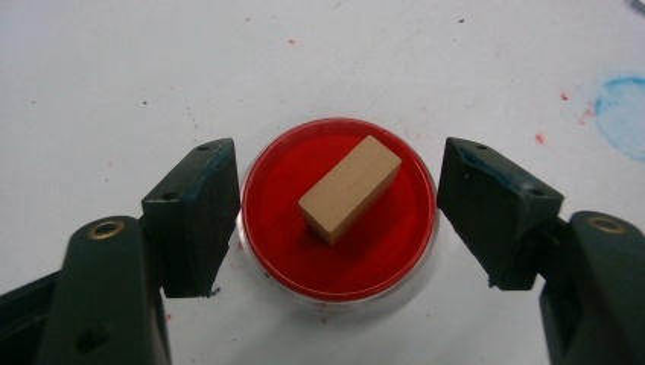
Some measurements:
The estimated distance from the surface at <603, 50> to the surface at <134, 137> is 25 cm.
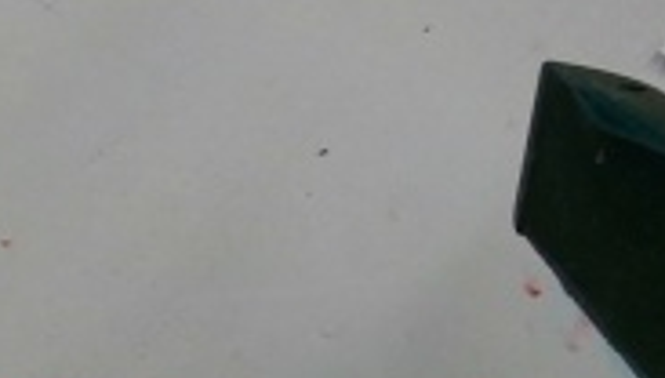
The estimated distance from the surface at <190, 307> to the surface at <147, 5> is 13 cm.
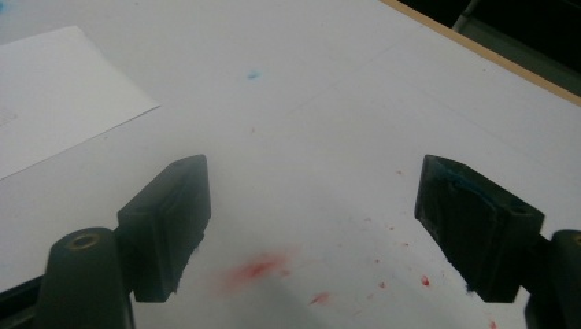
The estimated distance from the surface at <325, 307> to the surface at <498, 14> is 165 cm.
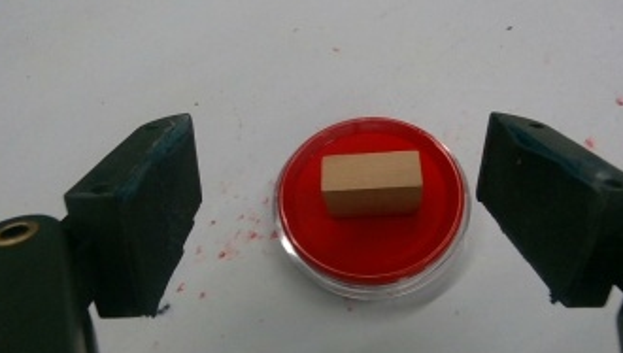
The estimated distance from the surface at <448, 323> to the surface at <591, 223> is 9 cm.
